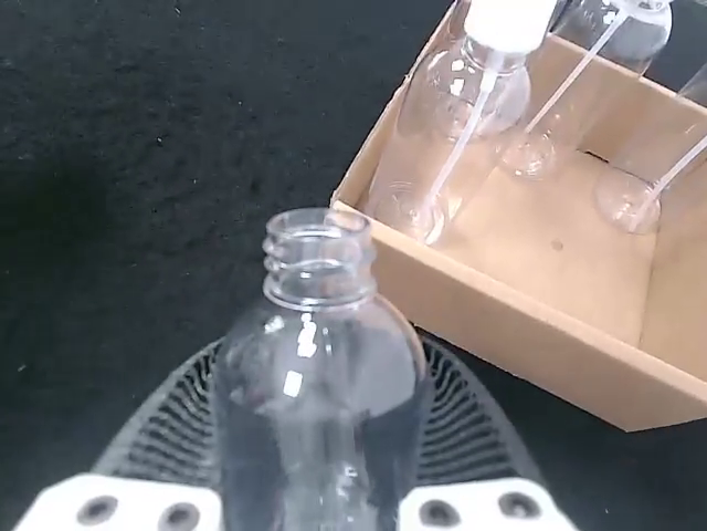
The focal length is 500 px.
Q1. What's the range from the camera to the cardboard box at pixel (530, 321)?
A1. Roughly 17.0 cm.

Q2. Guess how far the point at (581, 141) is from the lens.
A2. Roughly 27.2 cm.

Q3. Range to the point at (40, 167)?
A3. Roughly 21.9 cm.

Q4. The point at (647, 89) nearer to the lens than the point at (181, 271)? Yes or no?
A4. No.

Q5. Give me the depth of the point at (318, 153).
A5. Roughly 24.3 cm.

